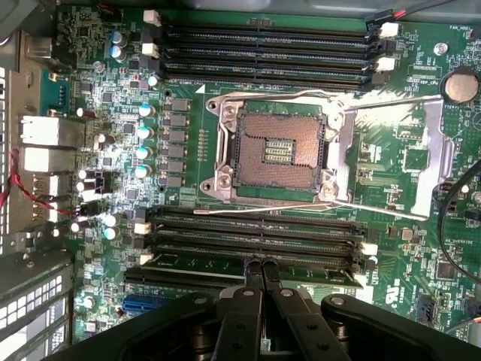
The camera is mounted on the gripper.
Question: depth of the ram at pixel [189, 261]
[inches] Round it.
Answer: around 8 inches

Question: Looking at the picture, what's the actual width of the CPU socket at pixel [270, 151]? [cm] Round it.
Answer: around 6 centimeters

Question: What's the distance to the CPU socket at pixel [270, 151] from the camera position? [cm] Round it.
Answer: around 20 centimeters

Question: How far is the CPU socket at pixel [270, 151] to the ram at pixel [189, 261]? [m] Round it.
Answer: around 0.09 meters

